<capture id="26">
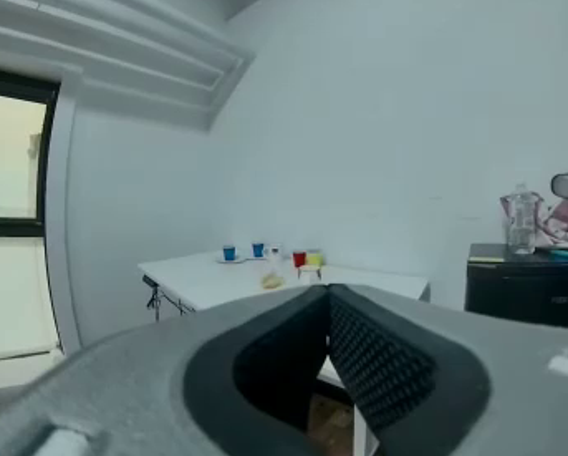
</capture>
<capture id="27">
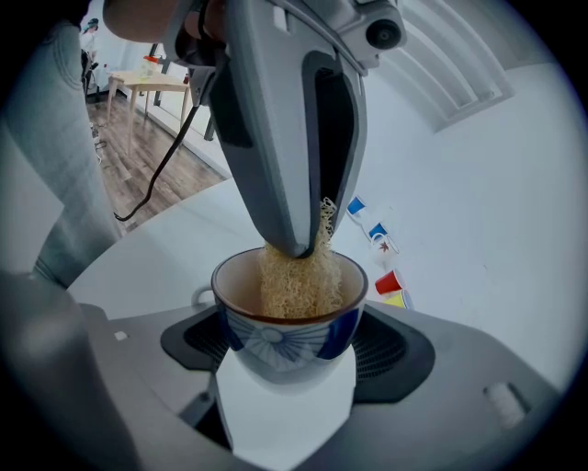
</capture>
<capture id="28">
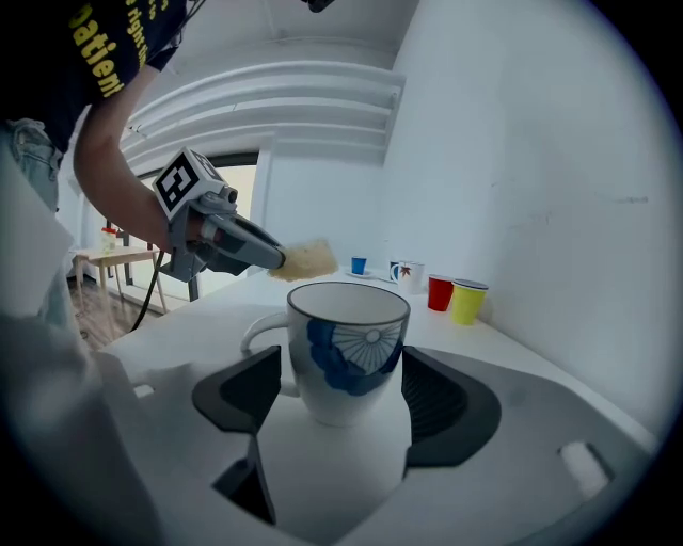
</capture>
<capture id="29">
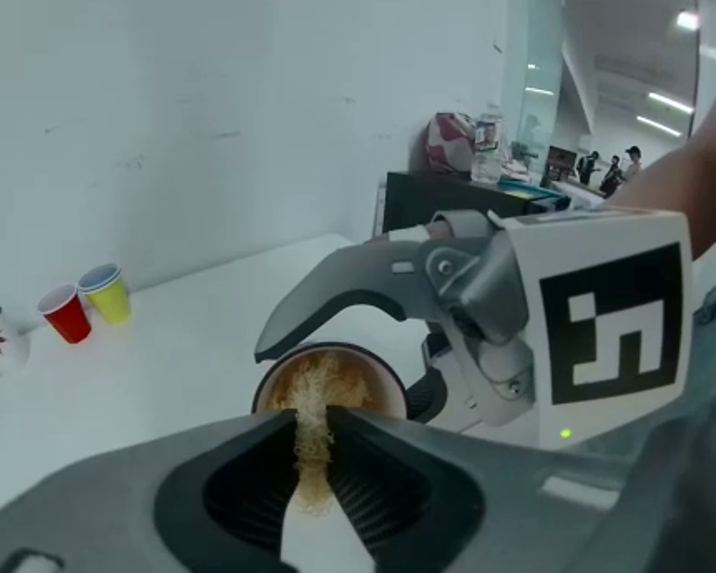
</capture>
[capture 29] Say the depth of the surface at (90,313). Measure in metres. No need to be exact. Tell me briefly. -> It's roughly 0.3 metres from the lens.
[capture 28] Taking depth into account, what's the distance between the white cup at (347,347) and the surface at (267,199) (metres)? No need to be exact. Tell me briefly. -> I get 1.4 metres.
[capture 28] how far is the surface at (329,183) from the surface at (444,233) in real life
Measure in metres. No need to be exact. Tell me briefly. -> Approximately 1.0 metres.
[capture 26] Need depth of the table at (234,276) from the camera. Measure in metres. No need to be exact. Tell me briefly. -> The depth is 1.2 metres.
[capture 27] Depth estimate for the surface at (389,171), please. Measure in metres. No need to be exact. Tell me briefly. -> Somewhere near 0.9 metres.
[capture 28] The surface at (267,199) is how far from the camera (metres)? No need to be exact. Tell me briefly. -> Somewhere near 1.2 metres.
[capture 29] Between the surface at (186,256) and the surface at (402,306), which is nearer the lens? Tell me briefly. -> Looks like the surface at (402,306).
